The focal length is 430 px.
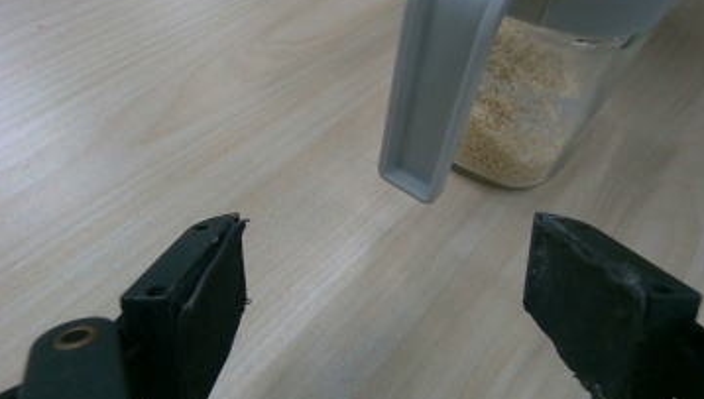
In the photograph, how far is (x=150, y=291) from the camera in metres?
0.067

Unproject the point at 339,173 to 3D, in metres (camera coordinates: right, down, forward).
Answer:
(-0.005, -0.010, 0.174)

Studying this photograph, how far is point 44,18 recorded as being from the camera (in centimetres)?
23.6

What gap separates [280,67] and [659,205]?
179 mm

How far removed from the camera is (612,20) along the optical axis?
0.111 m

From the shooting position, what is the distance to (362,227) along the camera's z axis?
15.8cm

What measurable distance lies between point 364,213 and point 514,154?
5.8cm

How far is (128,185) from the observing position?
166mm

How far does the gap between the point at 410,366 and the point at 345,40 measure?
173 mm

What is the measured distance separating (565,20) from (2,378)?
0.186 metres

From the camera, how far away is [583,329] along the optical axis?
77 mm

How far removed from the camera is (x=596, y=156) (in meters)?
0.185

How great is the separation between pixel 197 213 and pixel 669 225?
0.594 ft

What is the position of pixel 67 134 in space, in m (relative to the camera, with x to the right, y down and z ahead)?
(-0.121, -0.028, 0.182)

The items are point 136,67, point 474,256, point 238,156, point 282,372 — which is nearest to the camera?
point 282,372

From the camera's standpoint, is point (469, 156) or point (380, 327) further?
point (469, 156)

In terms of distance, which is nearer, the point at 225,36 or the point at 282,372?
the point at 282,372

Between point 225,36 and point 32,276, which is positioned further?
point 225,36

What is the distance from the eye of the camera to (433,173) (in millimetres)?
131

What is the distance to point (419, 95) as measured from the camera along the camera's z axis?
0.119m

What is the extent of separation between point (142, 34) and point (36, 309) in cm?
15.6

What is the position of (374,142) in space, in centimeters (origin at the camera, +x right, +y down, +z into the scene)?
(1.0, -2.5, 18.6)

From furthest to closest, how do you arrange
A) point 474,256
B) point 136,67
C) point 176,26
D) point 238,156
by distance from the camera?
point 176,26 → point 136,67 → point 238,156 → point 474,256
